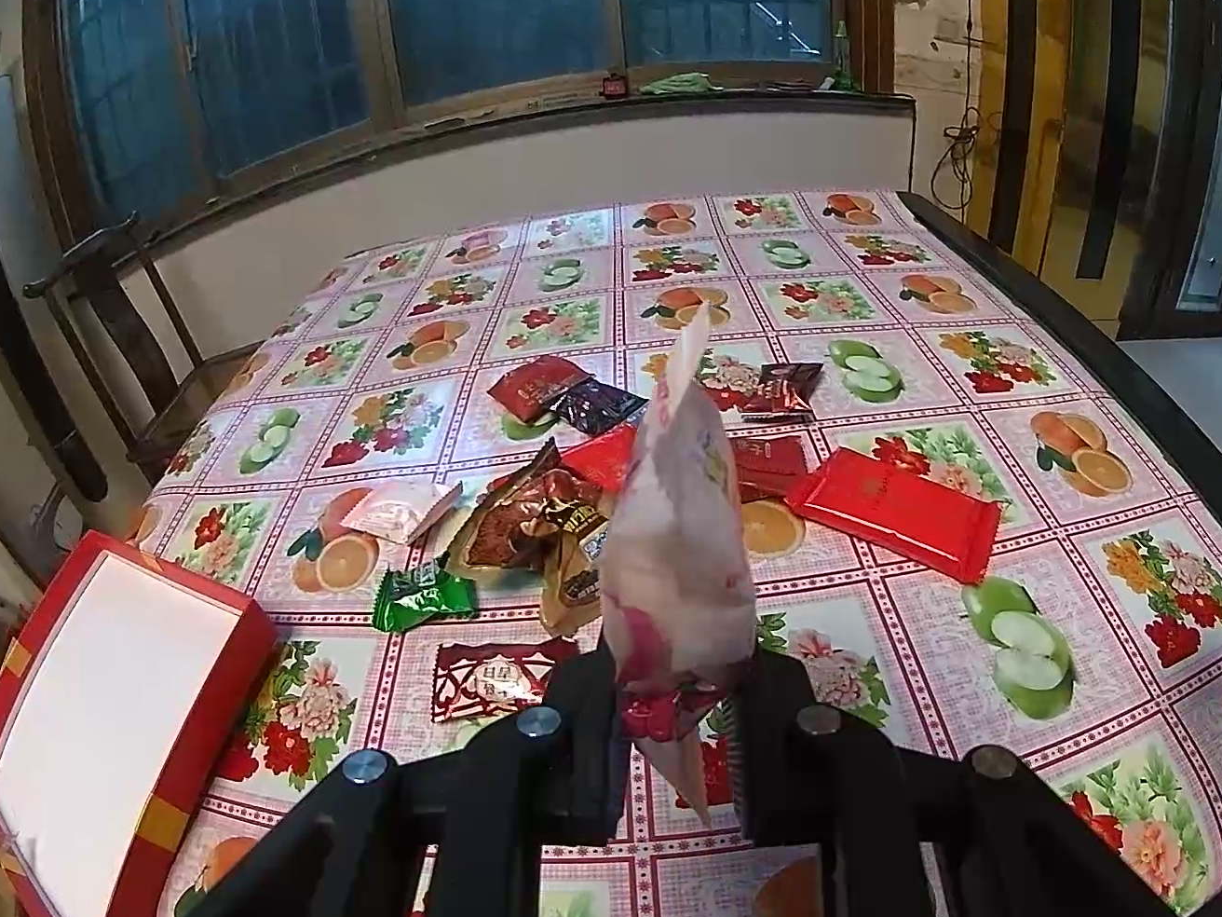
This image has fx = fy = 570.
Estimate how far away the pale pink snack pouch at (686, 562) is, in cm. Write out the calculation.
True span ≈ 2.2 cm
Edges: (598, 577), (747, 553)
Span in pixels = √((747 − 598)² + (577 − 553)²) = 151 px
Distance = focal length × true span ÷ span in pixels = 570 × 2.2 ÷ 151 = 8.3 cm
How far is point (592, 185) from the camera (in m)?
1.311
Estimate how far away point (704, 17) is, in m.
1.229
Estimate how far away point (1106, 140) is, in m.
0.988
